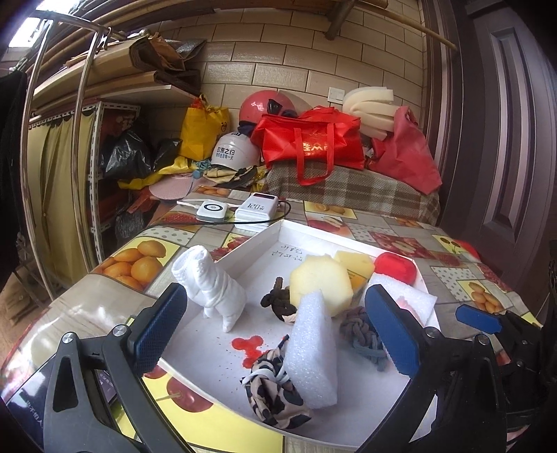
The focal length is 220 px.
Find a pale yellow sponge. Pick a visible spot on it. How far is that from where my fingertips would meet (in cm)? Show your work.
Where the fingertips would meet: pixel (275, 284), depth: about 13.1 cm
Pale yellow sponge: pixel (322, 282), depth: about 19.8 cm
Forward = object depth - fingertip depth = 19.8 - 13.1 = 6.7 cm
Right of the fingertips: about 4.5 cm
Down from the fingertips: about 1.7 cm
Total distance = sqrt(forward^2 + right^2 + down^2) = sqrt(6.7^2 + 4.5^2 + 1.7^2) = 8.2 cm
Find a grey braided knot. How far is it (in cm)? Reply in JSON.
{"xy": [359, 328], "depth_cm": 17.0}
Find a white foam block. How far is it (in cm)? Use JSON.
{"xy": [313, 352], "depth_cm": 10.3}
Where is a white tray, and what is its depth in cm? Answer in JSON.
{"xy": [251, 244], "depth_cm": 29.0}
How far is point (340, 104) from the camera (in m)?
0.93
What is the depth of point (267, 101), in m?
0.75
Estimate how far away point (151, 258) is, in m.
0.26
